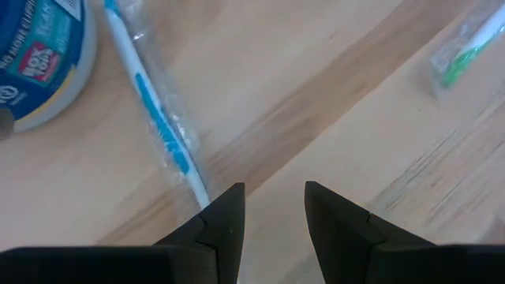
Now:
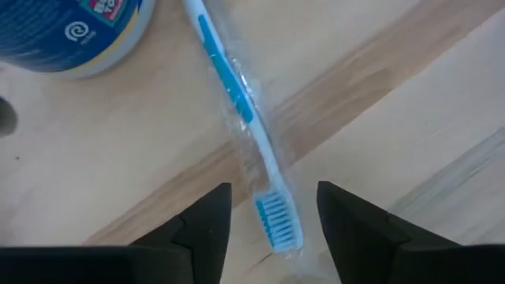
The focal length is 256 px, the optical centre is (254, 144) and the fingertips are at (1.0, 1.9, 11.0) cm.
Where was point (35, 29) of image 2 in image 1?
out of view
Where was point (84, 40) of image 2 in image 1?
[13, 101]
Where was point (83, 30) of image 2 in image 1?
[12, 93]
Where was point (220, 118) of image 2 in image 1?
[158, 170]
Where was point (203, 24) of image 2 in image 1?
[140, 81]
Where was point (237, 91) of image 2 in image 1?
[174, 144]
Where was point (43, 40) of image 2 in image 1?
out of view
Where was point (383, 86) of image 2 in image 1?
[307, 134]
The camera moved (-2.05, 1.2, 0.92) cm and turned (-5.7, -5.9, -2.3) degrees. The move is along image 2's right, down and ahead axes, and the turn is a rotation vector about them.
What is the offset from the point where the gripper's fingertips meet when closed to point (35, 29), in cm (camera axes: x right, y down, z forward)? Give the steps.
In image 1: out of view, so can't triangulate
Depth ≈ 10.4 cm
Right of the camera = (x − centre x) × depth / focal length = (35 − 254) × 10.4 / 256 = -8.9 cm
Down from the camera = (y − centre y) × depth / focal length = (29 − 144) × 10.4 / 256 = -4.7 cm
From the fingertips = (right, down, depth) − fingertips = (-8.9, -4.7, 10.4) − (1.0, 1.9, 11.0) = (-9.9, -6.6, -0.6) cm
If I closed now, would that point be between the fingertips? no
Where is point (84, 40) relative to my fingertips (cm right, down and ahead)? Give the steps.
In image 1: (13, 101)
Lens distortion: small
Corrected for the turn = (13, 101) rotated by (5.7, 5.9, 2.3) degrees = (56, 70)
Parallax in y = 70 − 40 = 30 px
Pixels from centre = 70 − 144 = -74 px
Depth = (focal length × move down − pixels from centre × move ahead) / parallax = (256 × 1.2 − (-74) × 0.92) / 30 = (307.2 − (-68.08)) / 30 = 375.28 / 30 = 12.5 cm
Right of the camera = (x − centre x) × depth / focal length = (84 − 254) × 12.5 / 256 = -8.3 cm
Down from the camera = (y − centre y) × depth / focal length = (40 − 144) × 12.5 / 256 = -5.1 cm
From the fingertips = (right, down, depth) − fingertips = (-8.3, -5.1, 12.5) − (1.0, 1.9, 11.0) = (-9.3, -7.0, 1.5) cm
If I closed now, would that point be between the fingertips? no
